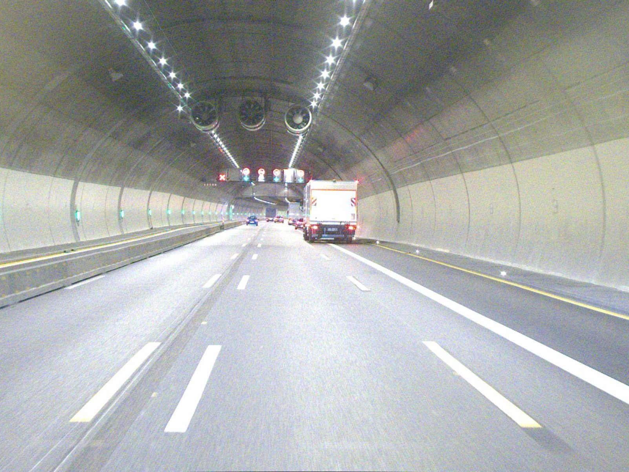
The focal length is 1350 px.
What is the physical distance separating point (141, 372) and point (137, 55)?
37.4 metres

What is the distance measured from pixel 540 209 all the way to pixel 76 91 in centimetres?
1891

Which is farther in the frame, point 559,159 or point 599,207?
point 559,159

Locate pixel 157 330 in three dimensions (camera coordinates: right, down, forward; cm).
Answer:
(-202, 120, 1732)

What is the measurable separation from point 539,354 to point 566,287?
12406 mm

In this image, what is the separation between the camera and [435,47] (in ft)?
126

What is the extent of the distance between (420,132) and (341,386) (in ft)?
147

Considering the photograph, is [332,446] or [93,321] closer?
[332,446]

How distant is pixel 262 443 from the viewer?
29.4 ft

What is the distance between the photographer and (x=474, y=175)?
49138 mm

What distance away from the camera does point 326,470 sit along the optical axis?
800 cm

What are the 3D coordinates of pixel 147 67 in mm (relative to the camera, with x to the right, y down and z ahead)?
(-6587, -6603, 53023)

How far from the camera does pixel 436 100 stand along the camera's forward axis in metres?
46.1

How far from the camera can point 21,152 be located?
47.4 m

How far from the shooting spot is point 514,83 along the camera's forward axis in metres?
33.9

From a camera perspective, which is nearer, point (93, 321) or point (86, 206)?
point (93, 321)

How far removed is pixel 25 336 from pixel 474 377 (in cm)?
614

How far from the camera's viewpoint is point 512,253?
40.9 metres

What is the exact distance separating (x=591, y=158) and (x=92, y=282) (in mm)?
11502

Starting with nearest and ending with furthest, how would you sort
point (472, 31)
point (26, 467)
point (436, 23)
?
point (26, 467)
point (472, 31)
point (436, 23)

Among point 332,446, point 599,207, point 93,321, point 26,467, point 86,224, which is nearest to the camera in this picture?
point 26,467

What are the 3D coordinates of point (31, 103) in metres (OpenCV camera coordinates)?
(-9.26, -4.31, 43.91)

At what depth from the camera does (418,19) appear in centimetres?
3613
